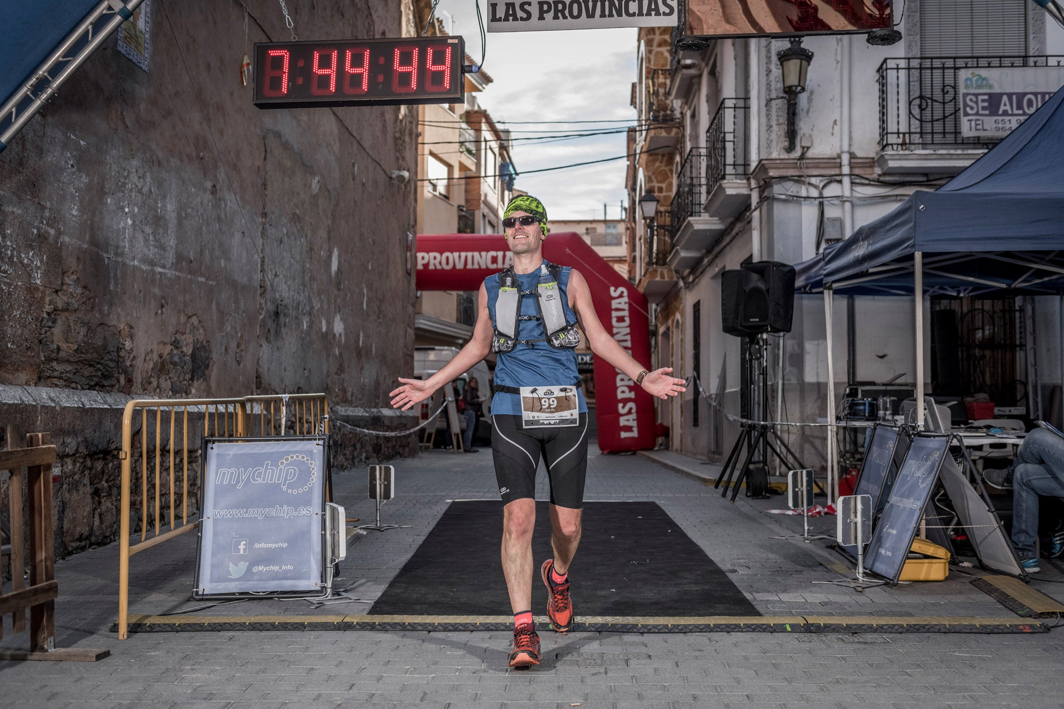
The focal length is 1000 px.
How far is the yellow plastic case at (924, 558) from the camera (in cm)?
619.5
